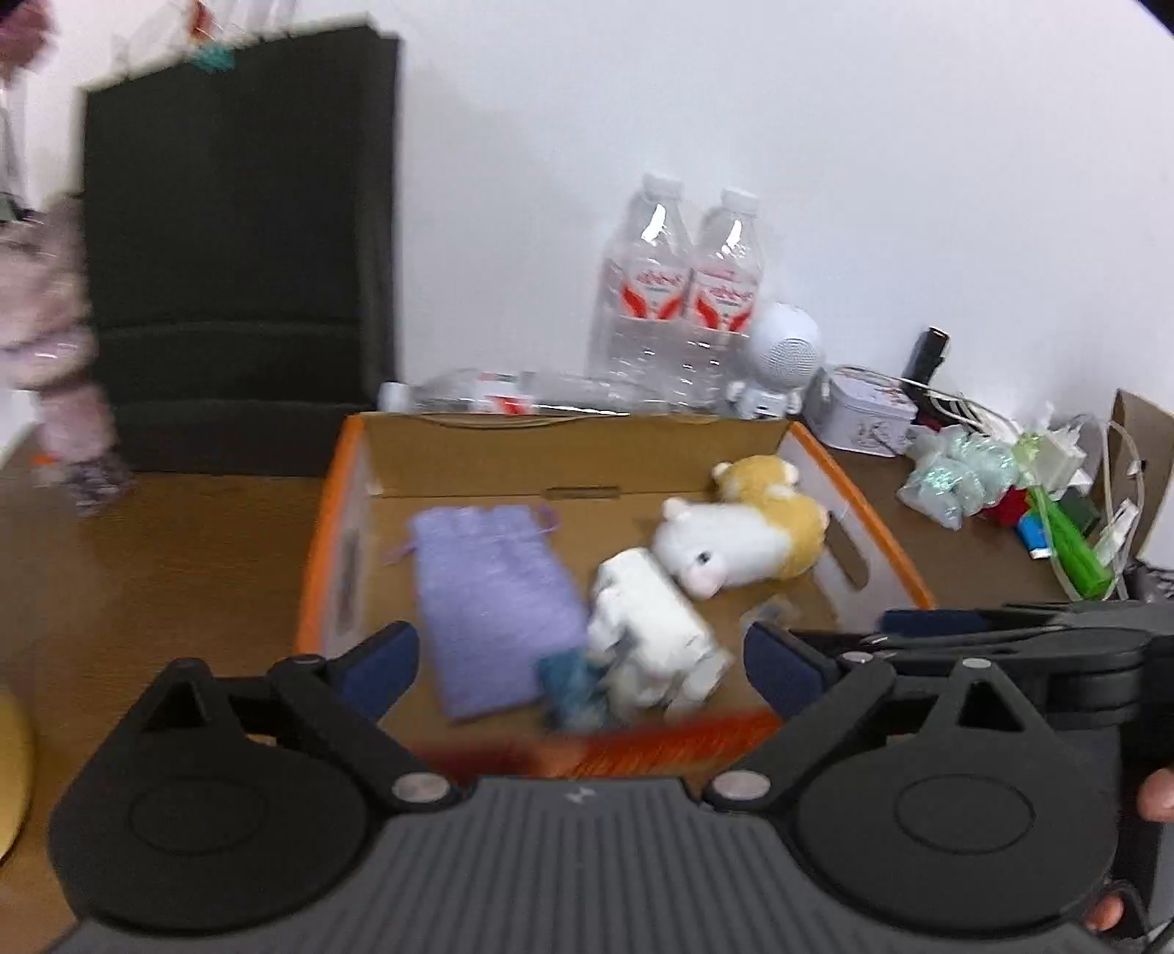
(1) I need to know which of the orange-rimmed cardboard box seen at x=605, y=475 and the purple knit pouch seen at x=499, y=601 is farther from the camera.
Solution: orange-rimmed cardboard box
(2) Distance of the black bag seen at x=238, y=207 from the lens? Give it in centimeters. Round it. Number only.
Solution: 27
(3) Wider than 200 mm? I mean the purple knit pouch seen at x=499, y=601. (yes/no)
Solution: No
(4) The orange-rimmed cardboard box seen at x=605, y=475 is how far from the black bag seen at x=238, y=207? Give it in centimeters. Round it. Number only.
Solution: 32
